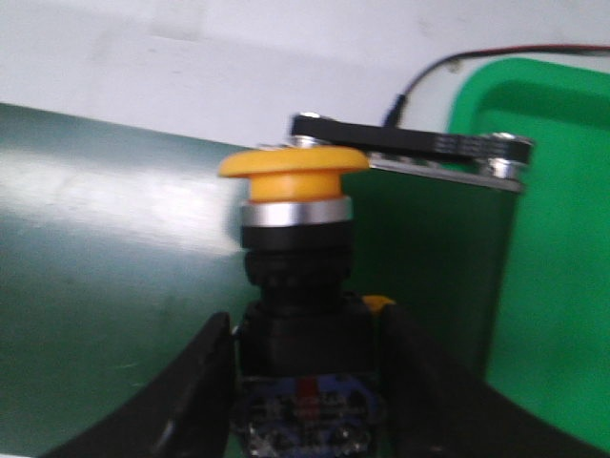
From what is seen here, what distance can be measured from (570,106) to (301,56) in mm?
162

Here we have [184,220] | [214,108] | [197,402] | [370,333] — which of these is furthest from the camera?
[214,108]

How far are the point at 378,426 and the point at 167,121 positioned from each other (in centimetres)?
22.1

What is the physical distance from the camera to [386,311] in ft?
0.361

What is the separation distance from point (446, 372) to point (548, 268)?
9.68 inches

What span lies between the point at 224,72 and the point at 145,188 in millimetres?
105

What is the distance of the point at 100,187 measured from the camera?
0.208 m

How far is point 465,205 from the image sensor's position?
22.1 centimetres

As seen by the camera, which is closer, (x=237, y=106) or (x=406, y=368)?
(x=406, y=368)

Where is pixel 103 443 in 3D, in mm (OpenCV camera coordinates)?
(-27, 31, 65)

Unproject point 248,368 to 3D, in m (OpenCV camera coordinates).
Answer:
(-0.012, 0.034, 0.106)

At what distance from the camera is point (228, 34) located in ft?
0.930

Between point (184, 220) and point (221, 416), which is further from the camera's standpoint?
point (184, 220)

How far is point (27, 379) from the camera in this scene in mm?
204

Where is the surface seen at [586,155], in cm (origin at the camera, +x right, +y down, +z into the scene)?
(17.8, -3.9, 29.6)

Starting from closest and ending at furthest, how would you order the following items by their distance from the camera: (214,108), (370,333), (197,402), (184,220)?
(197,402) < (370,333) < (184,220) < (214,108)

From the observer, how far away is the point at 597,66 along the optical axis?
300mm

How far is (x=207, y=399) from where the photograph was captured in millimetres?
85

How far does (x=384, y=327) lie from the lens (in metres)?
0.107

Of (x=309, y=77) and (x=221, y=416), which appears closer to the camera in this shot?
(x=221, y=416)

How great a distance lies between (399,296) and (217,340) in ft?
0.446

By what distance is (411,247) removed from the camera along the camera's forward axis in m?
0.218

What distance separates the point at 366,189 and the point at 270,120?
0.093 metres
